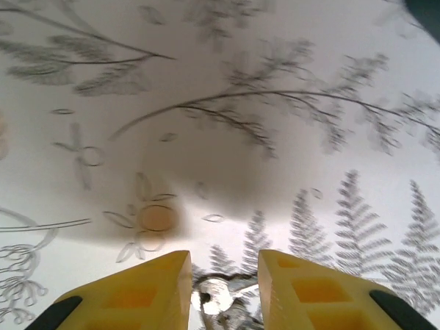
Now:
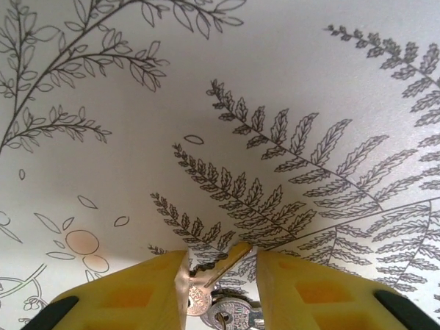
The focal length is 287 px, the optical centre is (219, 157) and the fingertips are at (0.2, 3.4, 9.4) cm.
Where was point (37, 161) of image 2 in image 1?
[196, 137]
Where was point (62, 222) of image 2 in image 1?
[159, 193]
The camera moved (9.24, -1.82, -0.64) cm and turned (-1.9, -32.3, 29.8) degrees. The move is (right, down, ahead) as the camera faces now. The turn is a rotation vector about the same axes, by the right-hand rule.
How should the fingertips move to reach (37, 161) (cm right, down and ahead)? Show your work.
In image 1: (196, 137)
Lens distortion: small
Corrected for the turn = (196, 137) rotated by (1.9, 32.3, -29.8) degrees = (350, 95)
Disparity in x = 350 − 37 = 313 px
Pixels from centre = 350 − 219 = 131 px
Depth = (focal length × move right − pixels from centre × move ahead) / disparity = (287 × 9.24 − 131 × (-0.64)) / 313 = (2651.88 − (-83.84)) / 313 = 2735.72 / 313 = 8.7 cm
Right of the camera = (x − centre x) × depth / focal length = (37 − 219) × 8.7 / 287 = -5.5 cm
Down from the camera = (y − centre y) × depth / focal length = (161 − 157) × 8.7 / 287 = 0.1 cm
From the fingertips = (right, down, depth) − fingertips = (-5.5, 0.1, 8.7) − (0.2, 3.4, 9.4) = (-5.7, -3.3, -0.7) cm
Would the fingertips close on that exact spot? no
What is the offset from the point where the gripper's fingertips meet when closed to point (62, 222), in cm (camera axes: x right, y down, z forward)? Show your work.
In image 1: (159, 193)
Lens distortion: small
Corrected for the turn = (159, 193) rotated by (1.9, 32.3, -29.8) degrees = (344, 168)
Disparity in x = 344 − 62 = 282 px
Pixels from centre = 344 − 219 = 125 px
Depth = (focal length × move right − pixels from centre × move ahead) / disparity = (287 × 9.24 − 125 × (-0.64)) / 282 = (2651.88 − (-80)) / 282 = 2731.88 / 282 = 9.7 cm
Right of the camera = (x − centre x) × depth / focal length = (62 − 219) × 9.7 / 287 = -5.3 cm
Down from the camera = (y − centre y) × depth / focal length = (222 − 157) × 9.7 / 287 = 2.2 cm
From the fingertips = (right, down, depth) − fingertips = (-5.3, 2.2, 9.7) − (0.2, 3.4, 9.4) = (-5.5, -1.2, 0.3) cm
Would the fingertips close on that exact spot? no
